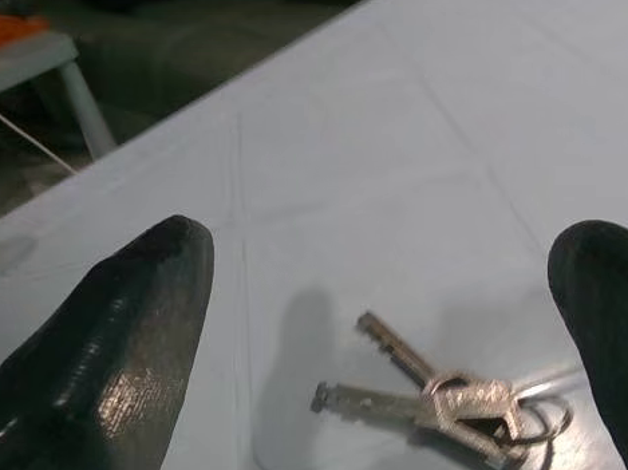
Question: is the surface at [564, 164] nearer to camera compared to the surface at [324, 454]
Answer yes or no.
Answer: No

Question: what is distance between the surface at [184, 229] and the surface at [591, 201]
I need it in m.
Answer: 0.182 metres

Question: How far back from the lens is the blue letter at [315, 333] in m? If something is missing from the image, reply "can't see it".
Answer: can't see it

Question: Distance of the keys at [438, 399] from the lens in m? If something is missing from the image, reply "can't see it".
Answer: 0.152 metres

